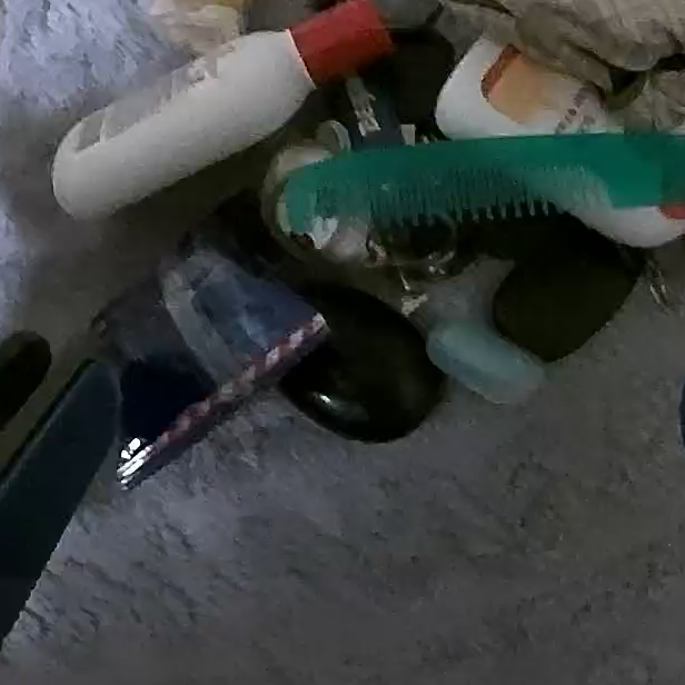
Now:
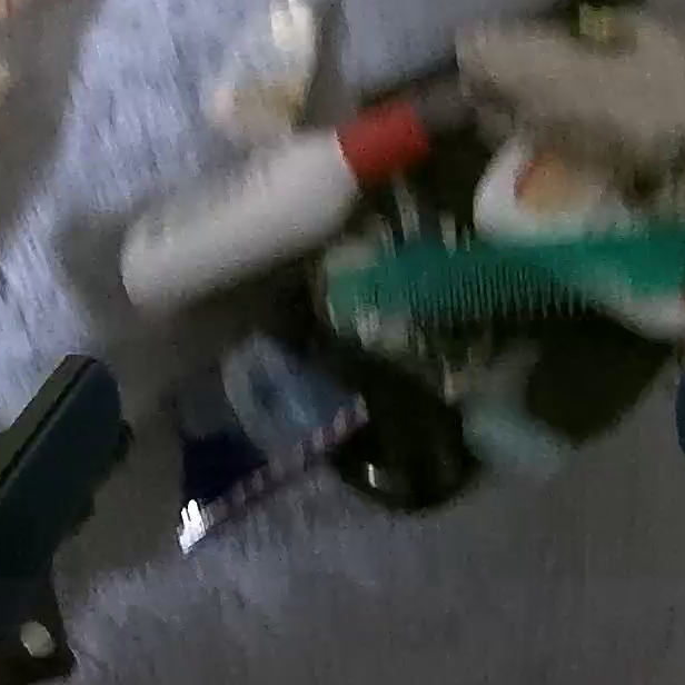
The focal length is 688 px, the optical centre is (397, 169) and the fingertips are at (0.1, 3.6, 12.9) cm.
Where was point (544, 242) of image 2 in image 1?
[513, 143]
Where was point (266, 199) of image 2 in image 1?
[211, 100]
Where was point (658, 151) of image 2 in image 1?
[636, 51]
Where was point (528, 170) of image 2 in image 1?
[497, 68]
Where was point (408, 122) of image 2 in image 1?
[366, 18]
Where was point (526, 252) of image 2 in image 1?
[494, 155]
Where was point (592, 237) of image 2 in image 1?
[564, 139]
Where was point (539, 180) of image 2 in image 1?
[509, 79]
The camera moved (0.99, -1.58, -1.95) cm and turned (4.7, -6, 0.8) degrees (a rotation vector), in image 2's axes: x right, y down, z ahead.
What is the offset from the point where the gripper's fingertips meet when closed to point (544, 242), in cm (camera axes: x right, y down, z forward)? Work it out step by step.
In image 1: (513, 143)
Lens distortion: small
Without the rotation = (513, 143) rotated by (-4.7, 6, -0.8) degrees = (589, 197)
Parallax in x = 589 - 544 = 45 px
Pixels from centre = 589 - 397 = 192 px
Depth = (focal length * move right - pixels from centre * move ahead) / parallax = (688 * 0.99 - 192 * (-1.95)) / 45 = (681.12 - (-374.4)) / 45 = 1055.52 / 45 = 23.5 cm
Right of the camera = (x - centre x) * depth / focal length = (544 - 397) * 23.5 / 688 = 5.0 cm
Down from the camera = (y - centre y) * depth / focal length = (242 - 169) * 23.5 / 688 = 2.5 cm
Offset = (right, down, depth) - fingertips = (5.0, 2.5, 23.5) - (0.1, 3.6, 12.9) = (4.9, -1.1, 10.6) cm
Would closing now pinch that exact spot? no
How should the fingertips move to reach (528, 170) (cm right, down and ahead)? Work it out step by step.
In image 1: (497, 68)
Lens distortion: small
Without the rotation = (497, 68) rotated by (-4.7, 6, -0.8) degrees = (570, 122)
Parallax in y = 122 - 170 = -48 px
Pixels from centre = 122 - 169 = -47 px
Depth = (focal length * move down - pixels from centre * move ahead) / parallax = (688 * (-1.58) - (-47) * (-1.95)) / (-48) = (-1087.04 - 91.65) / (-48) = -1178.69 / (-48) = 24.6 cm
Right of the camera = (x - centre x) * depth / focal length = (528 - 397) * 24.6 / 688 = 4.7 cm
Down from the camera = (y - centre y) * depth / focal length = (170 - 169) * 24.6 / 688 = 0.0 cm
Offset = (right, down, depth) - fingertips = (4.7, 0.0, 24.6) - (0.1, 3.6, 12.9) = (4.6, -3.6, 11.7) cm
Would closing now pinch that exact spot? no
